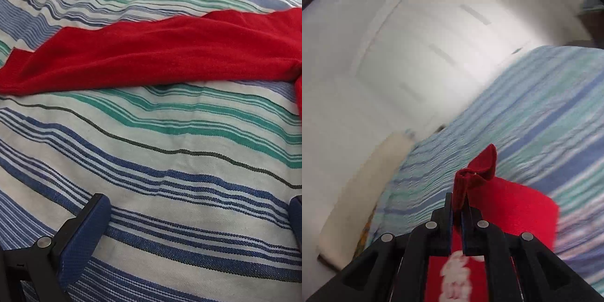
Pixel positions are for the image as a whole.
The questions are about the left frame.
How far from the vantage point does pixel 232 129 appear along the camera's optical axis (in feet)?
0.42

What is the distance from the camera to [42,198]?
12.4 cm

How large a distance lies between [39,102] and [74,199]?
0.09 meters

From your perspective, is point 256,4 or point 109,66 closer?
point 109,66

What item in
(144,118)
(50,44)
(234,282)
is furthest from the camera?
(50,44)

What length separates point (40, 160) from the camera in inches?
5.32

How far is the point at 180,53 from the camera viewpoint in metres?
0.17

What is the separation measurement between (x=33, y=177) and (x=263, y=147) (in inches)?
5.89

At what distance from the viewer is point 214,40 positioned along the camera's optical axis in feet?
0.57

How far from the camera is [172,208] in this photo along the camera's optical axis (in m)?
0.11

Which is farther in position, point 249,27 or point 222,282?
point 249,27

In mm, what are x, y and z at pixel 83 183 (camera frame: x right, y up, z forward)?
(-42, -20, 127)

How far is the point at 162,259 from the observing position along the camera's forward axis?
0.10 metres

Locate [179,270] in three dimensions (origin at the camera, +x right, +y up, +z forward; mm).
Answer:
(11, -59, 94)

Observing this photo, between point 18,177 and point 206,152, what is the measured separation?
0.13 meters

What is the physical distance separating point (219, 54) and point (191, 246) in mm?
148

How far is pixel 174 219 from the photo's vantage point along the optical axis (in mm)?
107

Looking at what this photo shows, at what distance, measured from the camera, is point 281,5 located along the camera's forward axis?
0.23 metres

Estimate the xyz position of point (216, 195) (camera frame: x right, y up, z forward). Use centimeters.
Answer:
(3.4, -2.4, 10.8)

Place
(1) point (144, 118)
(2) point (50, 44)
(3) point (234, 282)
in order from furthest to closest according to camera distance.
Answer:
(2) point (50, 44) → (1) point (144, 118) → (3) point (234, 282)

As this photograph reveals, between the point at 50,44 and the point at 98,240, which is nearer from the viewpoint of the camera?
the point at 98,240

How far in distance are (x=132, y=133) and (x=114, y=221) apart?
57mm

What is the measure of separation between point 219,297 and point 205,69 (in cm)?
15.2
